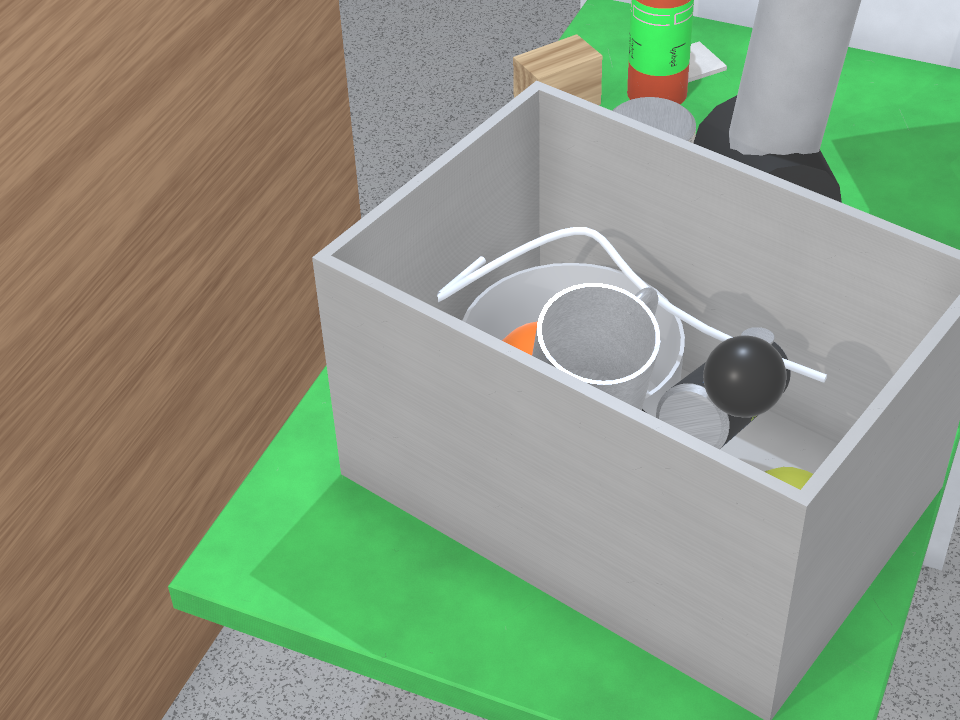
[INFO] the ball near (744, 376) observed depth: 1.02 m
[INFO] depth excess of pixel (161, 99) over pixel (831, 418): 0.37 m
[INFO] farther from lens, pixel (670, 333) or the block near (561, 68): the block near (561, 68)
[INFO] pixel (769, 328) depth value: 1.21 m
